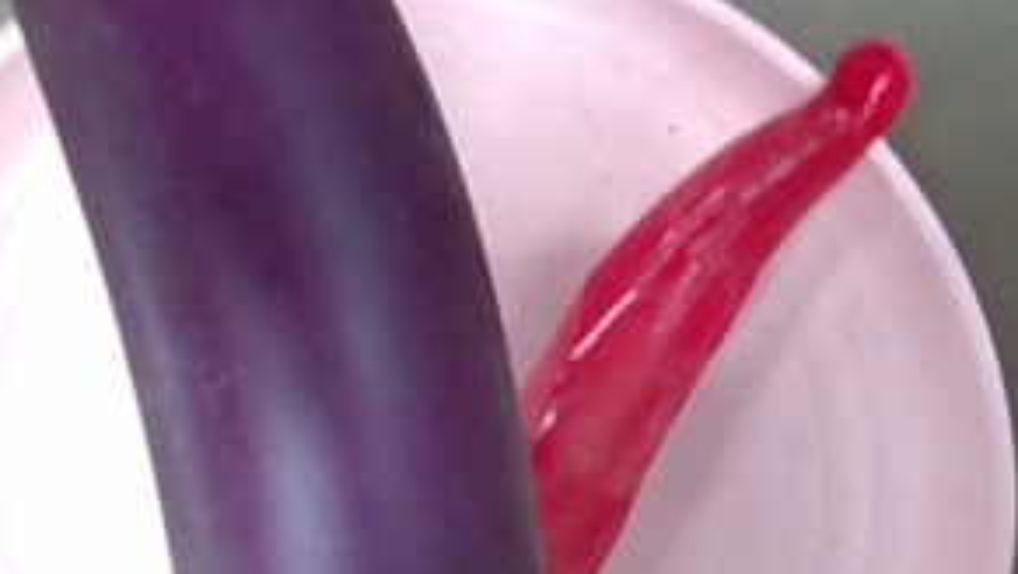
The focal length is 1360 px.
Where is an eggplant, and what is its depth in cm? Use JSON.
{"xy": [236, 85], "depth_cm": 11.4}
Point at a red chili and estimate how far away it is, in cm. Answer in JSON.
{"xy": [662, 295], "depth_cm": 21.1}
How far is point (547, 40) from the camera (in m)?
0.21
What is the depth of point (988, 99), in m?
0.22
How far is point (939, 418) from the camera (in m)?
0.21
